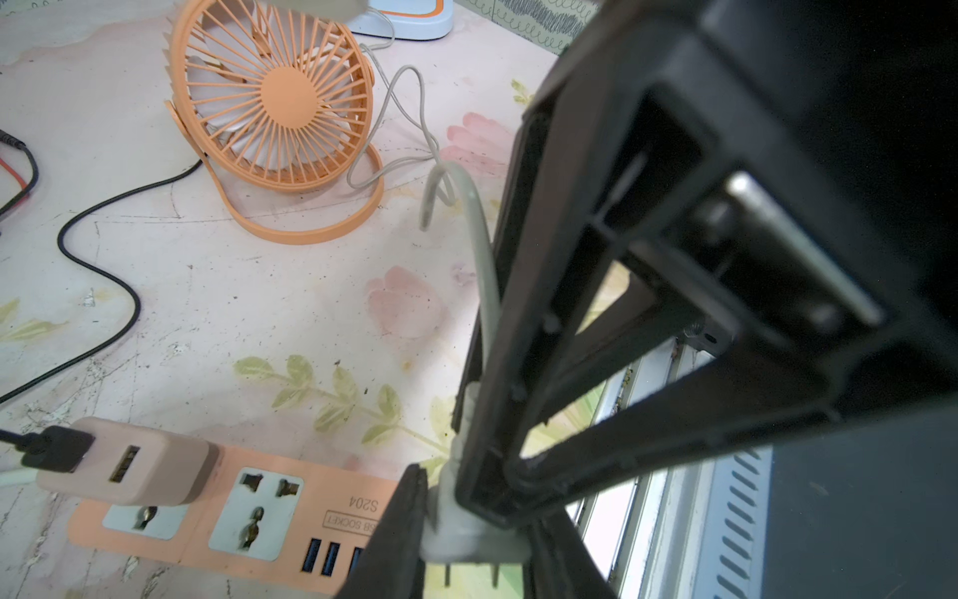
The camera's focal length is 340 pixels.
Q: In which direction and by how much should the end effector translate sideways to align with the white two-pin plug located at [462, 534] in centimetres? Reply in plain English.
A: Taken left-right from the claw, the white two-pin plug located at [462, 534] is located 0.2 cm left.
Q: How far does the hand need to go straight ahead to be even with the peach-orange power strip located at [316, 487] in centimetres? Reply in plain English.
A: The axial distance from the jaws to the peach-orange power strip located at [316, 487] is 5.4 cm.
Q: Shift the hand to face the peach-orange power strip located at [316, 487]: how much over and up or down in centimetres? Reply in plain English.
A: Relative to where the gripper currently aims, the peach-orange power strip located at [316, 487] lies 8.4 cm left and 8.1 cm down.
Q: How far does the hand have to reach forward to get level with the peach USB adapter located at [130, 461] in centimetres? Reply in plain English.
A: The axial distance from the jaws to the peach USB adapter located at [130, 461] is 3.1 cm.
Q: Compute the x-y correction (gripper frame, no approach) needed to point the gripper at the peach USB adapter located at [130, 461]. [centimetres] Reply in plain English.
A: The alignment correction needed for the peach USB adapter located at [130, 461] in the end effector's frame is 14.0 cm left and 3.2 cm down.
